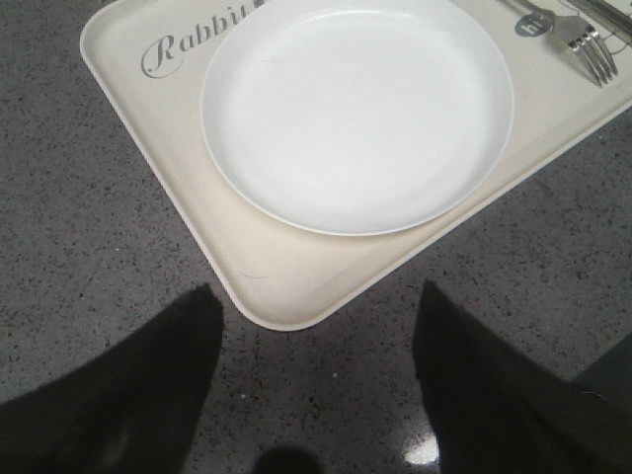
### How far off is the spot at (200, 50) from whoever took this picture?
33.3 cm

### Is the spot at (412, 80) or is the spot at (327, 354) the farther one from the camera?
the spot at (412, 80)

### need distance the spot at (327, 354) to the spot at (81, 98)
23.3 cm

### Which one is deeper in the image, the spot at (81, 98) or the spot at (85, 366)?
the spot at (81, 98)

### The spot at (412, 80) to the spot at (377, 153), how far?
5.8 cm

